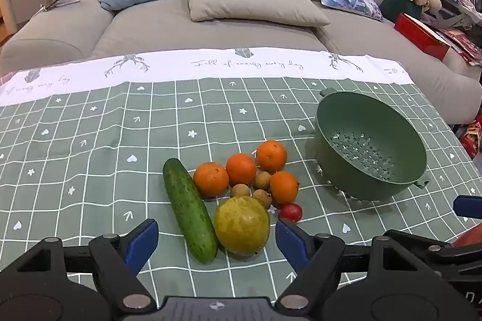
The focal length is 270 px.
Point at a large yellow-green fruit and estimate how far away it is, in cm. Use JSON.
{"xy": [240, 220], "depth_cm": 27.3}
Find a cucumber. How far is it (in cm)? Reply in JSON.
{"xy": [188, 205], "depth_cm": 31.0}
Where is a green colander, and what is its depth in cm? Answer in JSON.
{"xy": [366, 147], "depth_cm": 43.2}
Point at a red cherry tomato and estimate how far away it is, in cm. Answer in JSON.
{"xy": [292, 210], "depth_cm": 32.5}
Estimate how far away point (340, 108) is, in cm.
42.1
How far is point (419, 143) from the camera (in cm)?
34.1
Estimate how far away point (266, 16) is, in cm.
73.8
